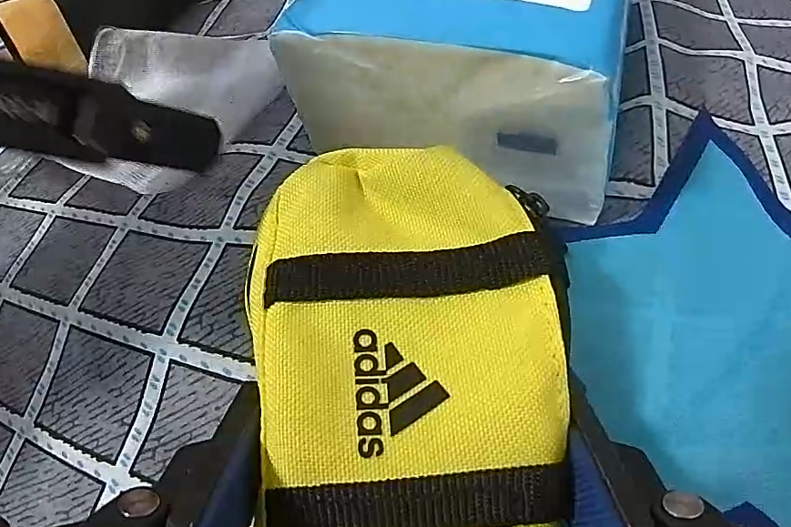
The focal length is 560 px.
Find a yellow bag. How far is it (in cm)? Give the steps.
Position in the image: (406, 291)
Edges: (261, 401), (568, 406)
Apparent size = sqrt((568 - 261)^2 + (406 - 401)^2) = 307 px
Actual size ≈ 5.6 cm
Depth = focal length * actual size / apparent size = 560 * 5.6 / 307 = 10.2 cm
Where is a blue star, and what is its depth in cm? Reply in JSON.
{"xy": [745, 345], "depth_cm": 11.8}
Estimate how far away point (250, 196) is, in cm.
17.4
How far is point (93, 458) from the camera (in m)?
0.128
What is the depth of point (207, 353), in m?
0.141
